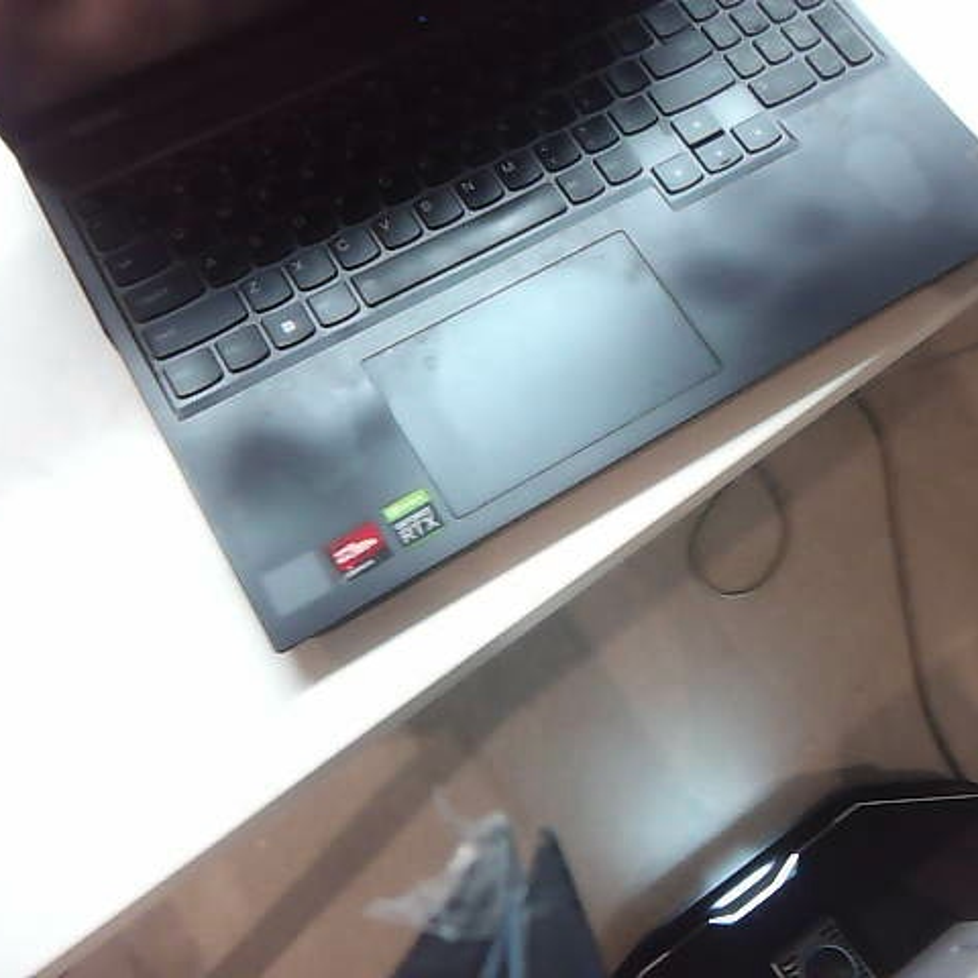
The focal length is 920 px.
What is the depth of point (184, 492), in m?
0.356
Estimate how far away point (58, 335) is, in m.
0.378
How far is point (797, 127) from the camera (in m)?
0.407
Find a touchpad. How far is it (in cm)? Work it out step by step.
Location: (557, 361)
Edges: (410, 441), (668, 296)
Size in the image = √((668 - 410)² + (441 - 296)²) = 296 px
Actual size ≈ 11.8 cm
Distance from the camera = focal length · actual size / size in the image = 920 · 11.8 / 296 = 36.7 cm
